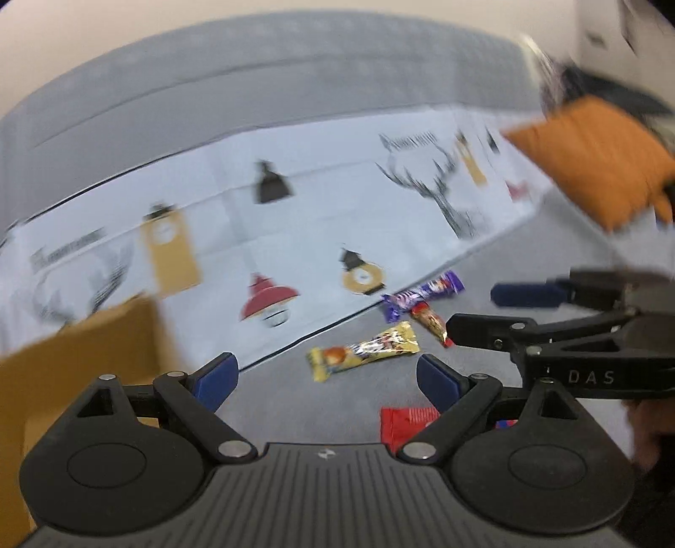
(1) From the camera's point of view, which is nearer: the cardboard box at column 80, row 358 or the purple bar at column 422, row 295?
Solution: the cardboard box
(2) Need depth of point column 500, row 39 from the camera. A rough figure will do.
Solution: 65 centimetres
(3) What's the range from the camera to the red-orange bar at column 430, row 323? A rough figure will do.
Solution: 37 centimetres
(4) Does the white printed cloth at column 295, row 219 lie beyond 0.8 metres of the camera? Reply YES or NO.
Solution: NO
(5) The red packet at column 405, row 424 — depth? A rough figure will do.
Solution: 27 centimetres
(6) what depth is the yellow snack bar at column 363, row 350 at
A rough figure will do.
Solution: 34 centimetres
